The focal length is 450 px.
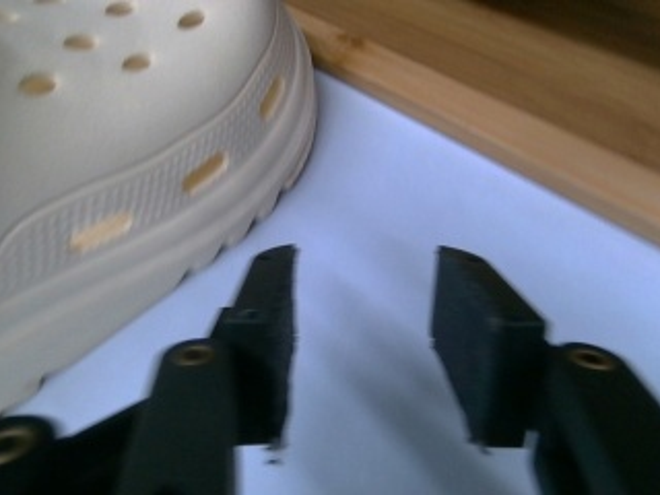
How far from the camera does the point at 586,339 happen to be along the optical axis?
13.9cm

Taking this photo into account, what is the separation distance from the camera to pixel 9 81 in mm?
112

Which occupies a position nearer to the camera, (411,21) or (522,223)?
(522,223)

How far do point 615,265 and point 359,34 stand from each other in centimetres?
15.1

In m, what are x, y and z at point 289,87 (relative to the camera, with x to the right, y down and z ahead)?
(-0.015, -0.059, 0.166)

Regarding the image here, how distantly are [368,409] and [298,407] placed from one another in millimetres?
22

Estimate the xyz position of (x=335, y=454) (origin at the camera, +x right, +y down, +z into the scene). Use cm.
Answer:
(0.1, 6.1, 13.1)

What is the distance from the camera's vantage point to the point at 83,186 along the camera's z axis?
0.12 m

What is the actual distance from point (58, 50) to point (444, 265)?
12.0 centimetres

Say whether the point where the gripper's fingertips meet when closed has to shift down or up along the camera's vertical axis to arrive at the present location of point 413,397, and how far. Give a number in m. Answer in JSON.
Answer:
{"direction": "down", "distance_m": 0.039}

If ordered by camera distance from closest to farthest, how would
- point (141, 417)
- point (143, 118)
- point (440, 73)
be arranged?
point (141, 417) < point (143, 118) < point (440, 73)

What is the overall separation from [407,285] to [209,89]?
91mm

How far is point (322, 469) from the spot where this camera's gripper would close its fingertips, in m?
0.06

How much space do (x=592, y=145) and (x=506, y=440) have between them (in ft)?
0.42

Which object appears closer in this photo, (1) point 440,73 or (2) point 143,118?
(2) point 143,118

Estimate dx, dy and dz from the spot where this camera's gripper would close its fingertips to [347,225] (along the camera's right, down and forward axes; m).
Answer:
(0.000, -0.015, 0.056)

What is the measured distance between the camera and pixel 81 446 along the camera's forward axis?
0.199 ft

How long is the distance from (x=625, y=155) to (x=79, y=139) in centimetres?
18.1

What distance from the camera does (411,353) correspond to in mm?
143

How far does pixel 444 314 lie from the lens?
0.10 meters

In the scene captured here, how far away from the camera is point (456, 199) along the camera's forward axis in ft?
0.55

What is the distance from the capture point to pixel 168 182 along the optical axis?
0.454 feet

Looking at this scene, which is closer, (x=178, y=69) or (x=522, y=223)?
(x=178, y=69)

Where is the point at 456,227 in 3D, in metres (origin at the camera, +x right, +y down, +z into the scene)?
(0.046, -0.007, 0.163)

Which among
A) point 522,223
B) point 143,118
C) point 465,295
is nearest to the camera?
point 465,295

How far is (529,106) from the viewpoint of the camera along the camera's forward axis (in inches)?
7.14

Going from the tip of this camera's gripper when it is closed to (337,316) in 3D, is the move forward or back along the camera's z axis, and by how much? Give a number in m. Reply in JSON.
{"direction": "forward", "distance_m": 0.039}
